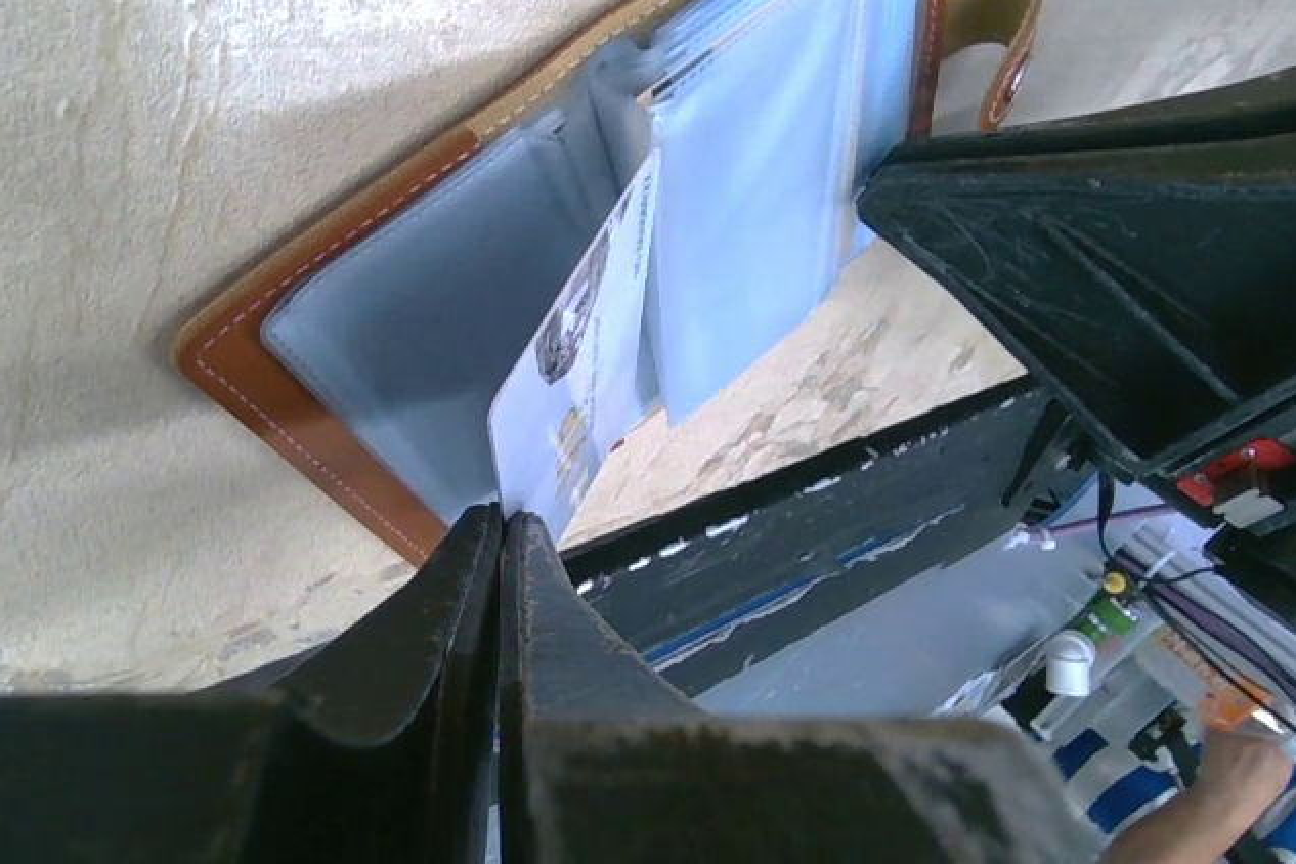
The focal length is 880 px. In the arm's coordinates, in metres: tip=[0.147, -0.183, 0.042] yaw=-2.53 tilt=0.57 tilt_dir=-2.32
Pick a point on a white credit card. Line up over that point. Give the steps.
White credit card: at (566, 412)
Where the gripper would land: (425, 419)
Gap right in the image ≈ 0.012 m
Gap up in the image ≈ 0.021 m
Image right, in the arm's axes = (cos(yaw), sin(yaw)) = (cos(-2.53), sin(-2.53)) = (-0.819, -0.574)
Image up, in the arm's axes = (-sin(yaw), cos(yaw)) = (0.574, -0.819)
Move = gap right × image right + gap up × image up = 0.012 × (-0.819, -0.574) + 0.021 × (0.574, -0.819) = (0.002, -0.024) m
New position = tip + move = (0.147, -0.183) + (0.002, -0.024) = (0.149, -0.207) m
Distance to move = √(0.002² + (-0.024)²) = 0.024 m
Lined up to begin with (within 0.02 m)? 0.024 ≥ 0.02, so no
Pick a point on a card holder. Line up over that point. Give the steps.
Card holder: at (758, 70)
Where the gripper would land: (425, 419)
Gap right in the image ≈ 0.065 m
Gap up in the image ≈ 0.057 m
Image right, in the arm's axes = (cos(yaw), sin(yaw)) = (cos(-2.53), sin(-2.53)) = (-0.819, -0.574)
Image up, in the arm's axes = (-sin(yaw), cos(yaw)) = (0.574, -0.819)
Move = gap right × image right + gap up × image up = 0.065 × (-0.819, -0.574) + 0.057 × (0.574, -0.819) = (-0.021, -0.084) m
New position = tip + move = (0.147, -0.183) + (-0.021, -0.084) = (0.126, -0.267) m
Distance to move = √((-0.021)² + (-0.084)²) = 0.087 m
Lined up to begin with (within 0.02 m)? 0.087 ≥ 0.02, so no
